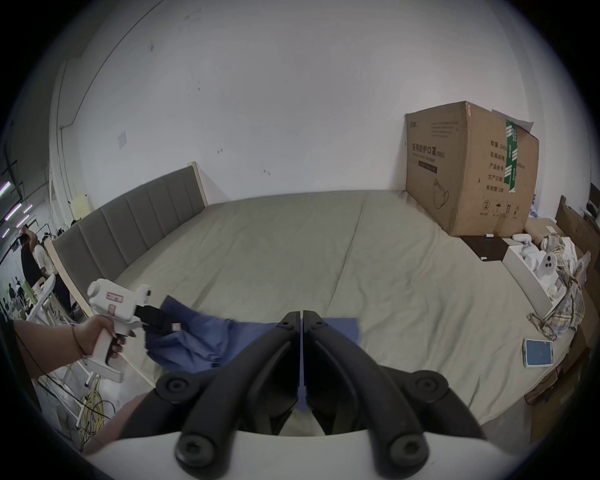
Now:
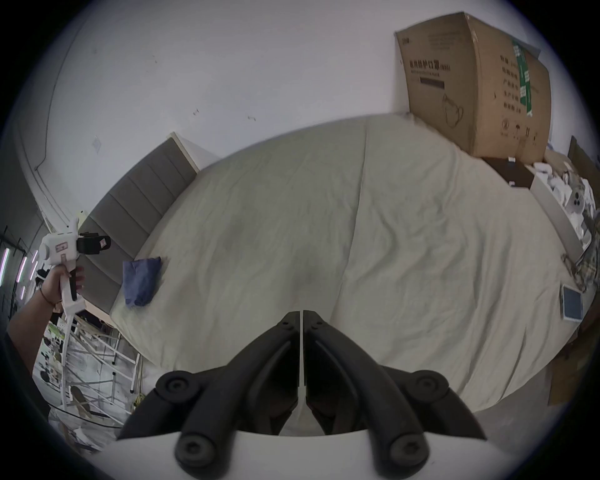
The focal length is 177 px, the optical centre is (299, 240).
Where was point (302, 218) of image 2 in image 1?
[294, 275]
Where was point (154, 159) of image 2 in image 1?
[172, 181]
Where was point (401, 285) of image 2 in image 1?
[365, 338]
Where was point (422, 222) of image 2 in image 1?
[391, 291]
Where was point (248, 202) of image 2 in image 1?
[250, 250]
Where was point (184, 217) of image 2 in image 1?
[187, 246]
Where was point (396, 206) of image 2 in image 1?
[372, 277]
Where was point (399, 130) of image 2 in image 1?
[391, 208]
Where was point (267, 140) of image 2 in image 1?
[275, 196]
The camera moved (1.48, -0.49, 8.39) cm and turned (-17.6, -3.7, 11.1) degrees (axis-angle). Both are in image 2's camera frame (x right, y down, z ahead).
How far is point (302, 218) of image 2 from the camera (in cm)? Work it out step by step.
Match in image 1: (294, 275)
Lens distortion: small
Without the rotation = (294, 275) rotated by (17.6, 3.7, -11.1) degrees = (307, 220)
Shift in x = 307 - 302 = 5 px, too small to triangulate
Depth by eye ≈ 39.4 cm
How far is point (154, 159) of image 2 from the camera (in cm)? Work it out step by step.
Match in image 1: (172, 181)
Lens distortion: too large to triangulate
Depth by eye ≈ 78.1 cm
